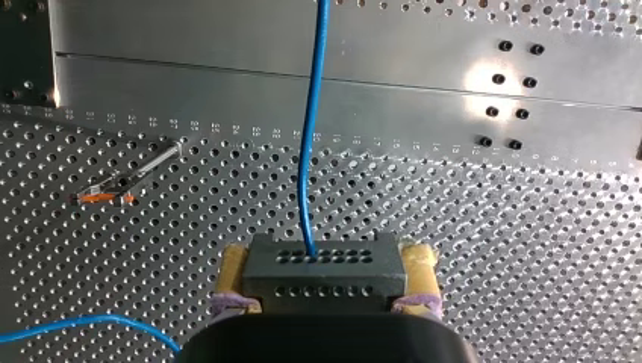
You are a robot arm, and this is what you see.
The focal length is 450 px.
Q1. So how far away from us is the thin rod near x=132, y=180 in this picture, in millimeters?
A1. 331

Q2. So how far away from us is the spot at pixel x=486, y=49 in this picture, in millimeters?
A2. 427

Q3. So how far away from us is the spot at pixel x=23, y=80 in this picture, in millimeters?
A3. 426

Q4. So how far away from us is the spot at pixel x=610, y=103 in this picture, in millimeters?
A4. 444

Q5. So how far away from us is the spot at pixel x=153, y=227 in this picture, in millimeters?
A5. 477

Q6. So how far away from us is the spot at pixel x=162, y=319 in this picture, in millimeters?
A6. 511

